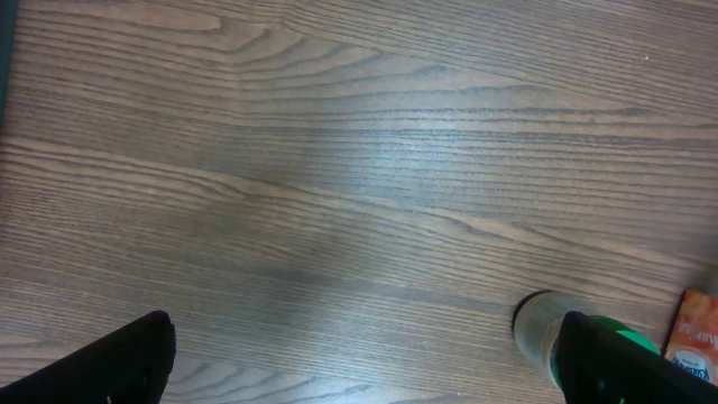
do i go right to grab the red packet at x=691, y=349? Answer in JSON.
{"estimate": true}
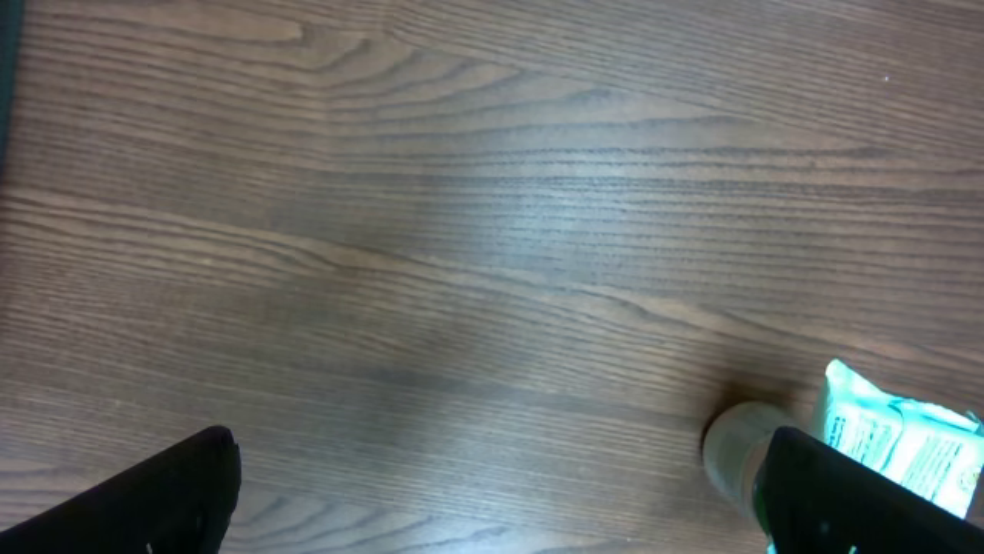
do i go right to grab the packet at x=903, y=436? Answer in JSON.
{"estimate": true}
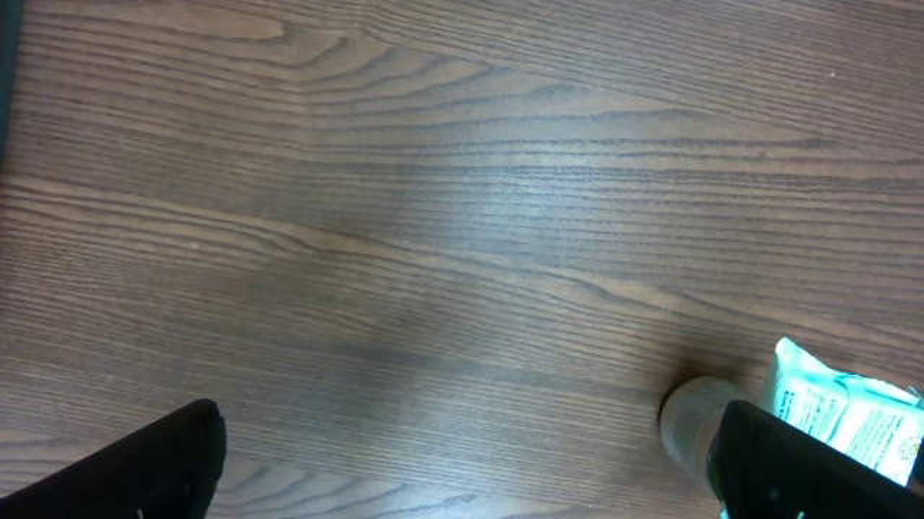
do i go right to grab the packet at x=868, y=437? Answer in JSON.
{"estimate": true}
